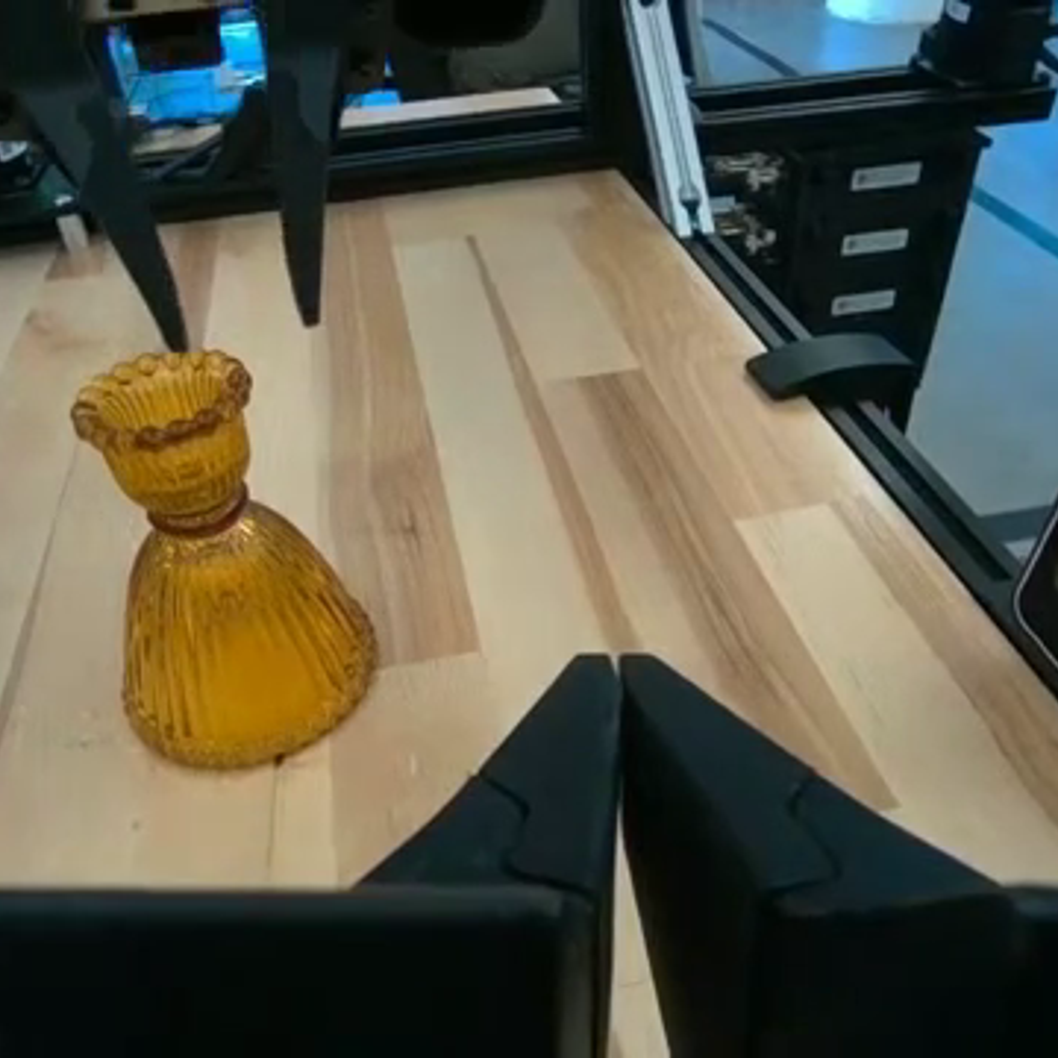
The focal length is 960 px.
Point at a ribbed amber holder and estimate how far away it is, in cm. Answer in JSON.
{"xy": [248, 627], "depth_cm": 24.8}
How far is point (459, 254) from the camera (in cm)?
53.5
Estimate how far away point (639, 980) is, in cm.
21.1
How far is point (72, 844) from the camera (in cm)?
24.6
